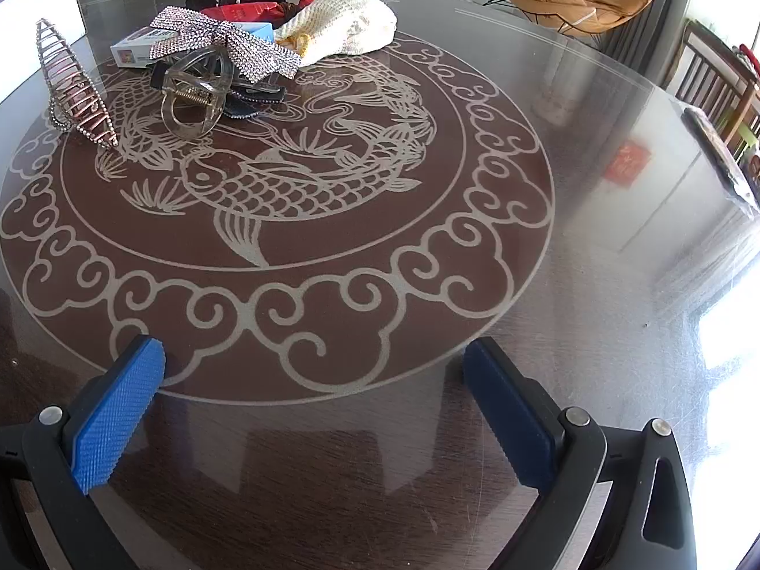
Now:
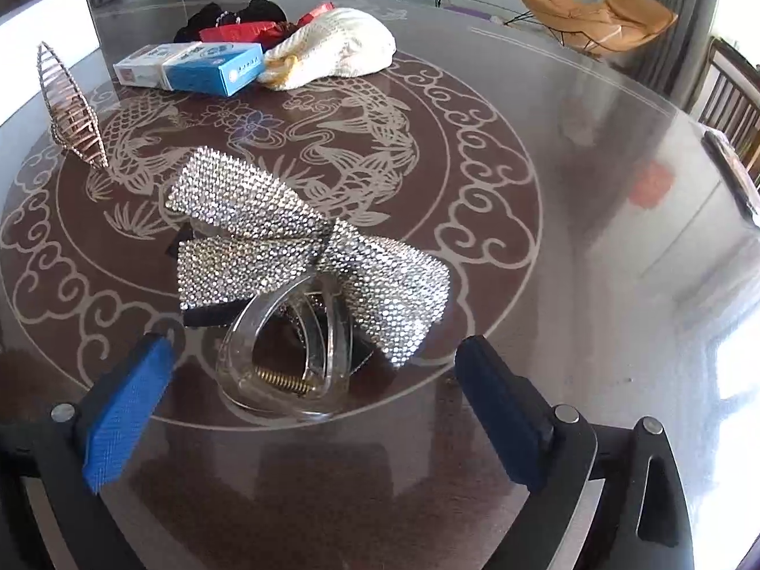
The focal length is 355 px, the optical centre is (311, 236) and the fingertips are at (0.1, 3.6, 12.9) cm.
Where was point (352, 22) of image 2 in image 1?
[358, 1]
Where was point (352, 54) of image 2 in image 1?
[360, 32]
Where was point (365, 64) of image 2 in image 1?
[370, 42]
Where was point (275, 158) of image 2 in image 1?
[299, 130]
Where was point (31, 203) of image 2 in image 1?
[33, 189]
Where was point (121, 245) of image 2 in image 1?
[147, 222]
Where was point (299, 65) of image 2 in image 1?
[313, 43]
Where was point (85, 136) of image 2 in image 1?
[90, 116]
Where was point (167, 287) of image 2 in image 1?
[209, 260]
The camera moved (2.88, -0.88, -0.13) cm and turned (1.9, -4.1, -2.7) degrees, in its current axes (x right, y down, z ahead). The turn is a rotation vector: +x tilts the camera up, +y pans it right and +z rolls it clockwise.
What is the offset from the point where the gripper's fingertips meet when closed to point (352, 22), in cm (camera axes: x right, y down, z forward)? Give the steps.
In image 1: (358, 1)
Lens distortion: too large to triangulate
Depth by eye ≈ 21.7 cm
Right of the camera ≈ 2.9 cm
Down from the camera ≈ -15.2 cm
From the fingertips = (right, down, depth) - fingertips = (2.9, -15.2, 21.7) - (0.1, 3.6, 12.9) = (2.8, -18.8, 8.8) cm
Would closing now pinch that exact spot? no
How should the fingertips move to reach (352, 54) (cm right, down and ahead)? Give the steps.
In image 1: (360, 32)
Lens distortion: too large to triangulate
Depth by eye ≈ 22.5 cm
Right of the camera ≈ 2.9 cm
Down from the camera ≈ -12.8 cm
From the fingertips = (right, down, depth) - fingertips = (2.9, -12.8, 22.5) - (0.1, 3.6, 12.9) = (2.8, -16.4, 9.6) cm
Would closing now pinch that exact spot? no
